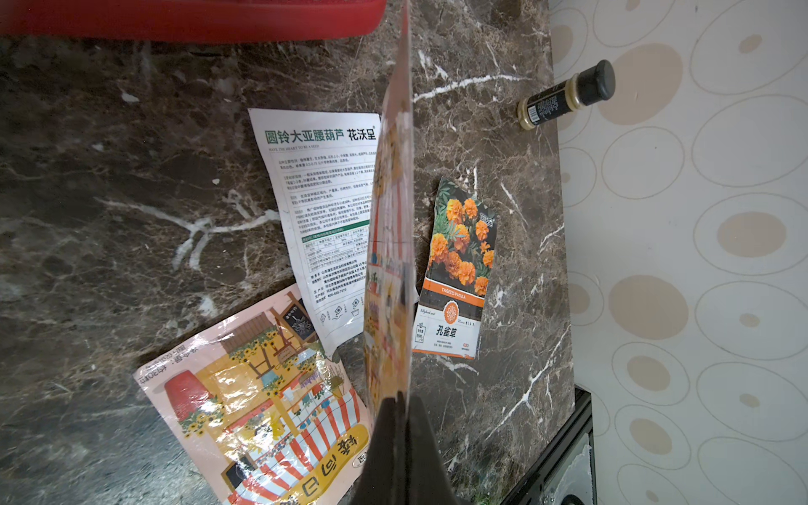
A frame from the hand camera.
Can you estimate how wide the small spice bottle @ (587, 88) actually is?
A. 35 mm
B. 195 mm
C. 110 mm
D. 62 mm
A. 35 mm
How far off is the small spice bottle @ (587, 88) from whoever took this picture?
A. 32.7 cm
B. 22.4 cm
A. 32.7 cm
